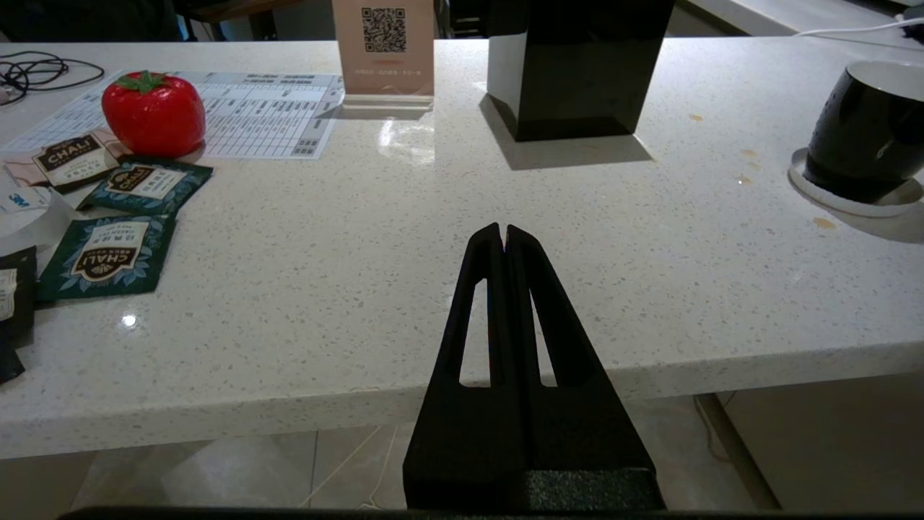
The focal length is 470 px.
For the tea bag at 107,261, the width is eight centimetres.
